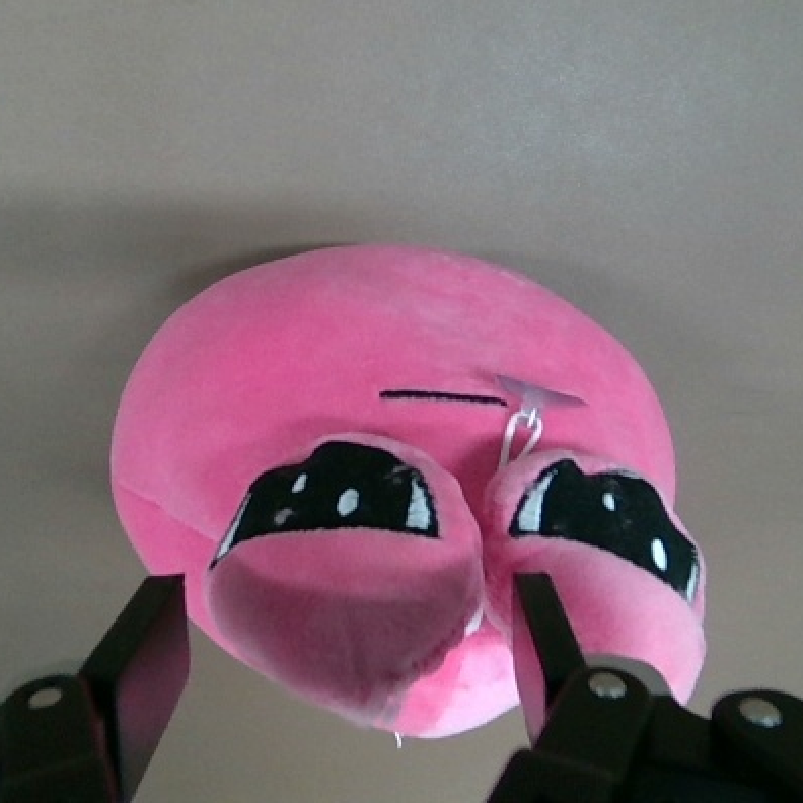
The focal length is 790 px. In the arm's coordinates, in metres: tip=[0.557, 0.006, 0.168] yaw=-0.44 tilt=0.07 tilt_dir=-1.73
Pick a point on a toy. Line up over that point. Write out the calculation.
Toy: at (357, 538)
Going straight down, the gripper lands at: (348, 605)
Error right in the picture ≈ 0.002 m
Error up in the picture ≈ 0.014 m
Picture right, in the arm's axes = (cos(yaw), sin(yaw)) = (cos(-0.44), sin(-0.44)) = (0.905, -0.426)
Picture up, in the arm's axes = (-sin(yaw), cos(yaw)) = (0.426, 0.905)
Move = error right × picture right + error up × picture up = 0.002 × (0.905, -0.426) + 0.014 × (0.426, 0.905) = (0.008, 0.012) m
New position = tip + move = (0.557, 0.006) + (0.008, 0.012) = (0.565, 0.018) m
Distance to move = √(0.008² + 0.012²) = 0.014 m
Lined up to begin with (within 0.02 m)? 0.014 < 0.02, so yes
